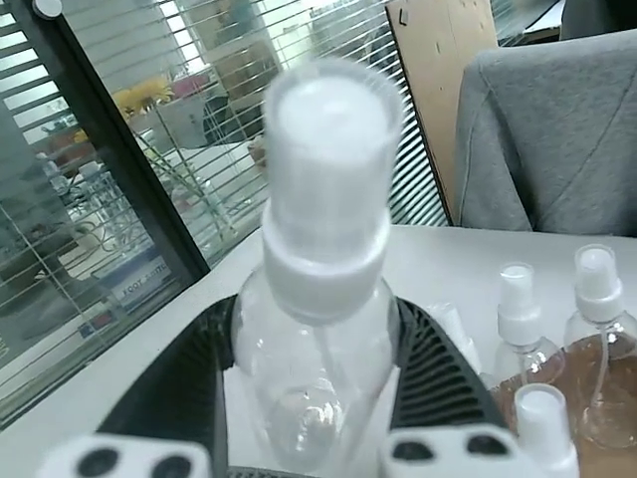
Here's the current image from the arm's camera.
What's the depth of the spot at (x=548, y=193) in this frame?
~19.4 inches

Find the depth of the spot at (x=20, y=20).
~24.7 inches

From the camera's viewpoint, is the spot at (x=549, y=324) closer in than the spot at (x=201, y=346)?
No

Tell me the distance from the camera to the spot at (x=62, y=370).
~27.7 inches

Could you work out the distance between the spot at (x=201, y=346) and the spot at (x=20, y=20)?
~29.2 inches

The spot at (x=20, y=292) — depth?
~26.8 inches

Say the depth of the spot at (x=27, y=369).
~26.8 inches

how far between the spot at (x=548, y=193) and the spot at (x=20, y=292)
~29.3 inches

